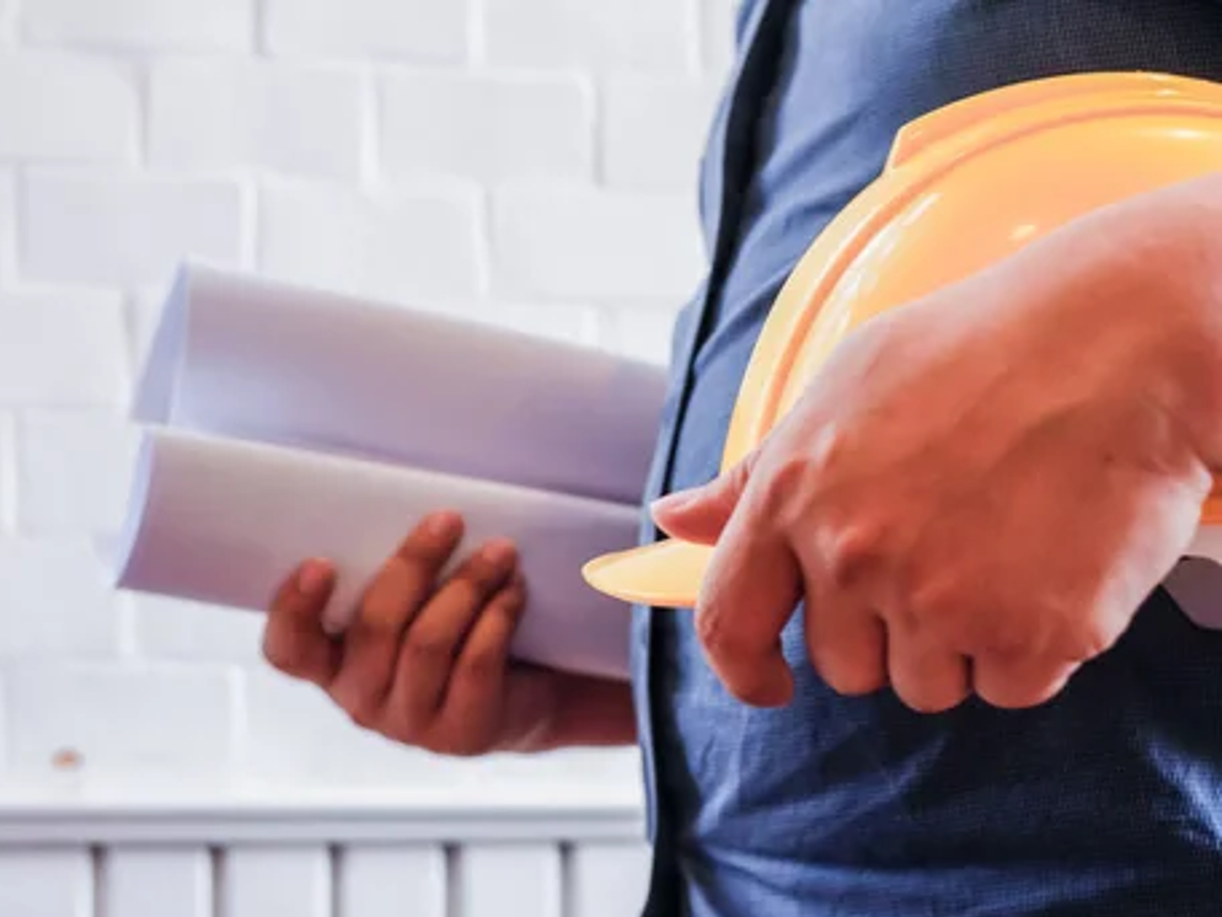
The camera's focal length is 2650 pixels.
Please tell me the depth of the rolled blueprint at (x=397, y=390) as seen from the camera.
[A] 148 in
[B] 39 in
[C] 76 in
[B] 39 in
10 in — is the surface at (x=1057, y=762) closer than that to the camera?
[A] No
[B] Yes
[A] No
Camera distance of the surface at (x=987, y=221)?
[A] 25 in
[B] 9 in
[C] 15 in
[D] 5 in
[A] 25 in
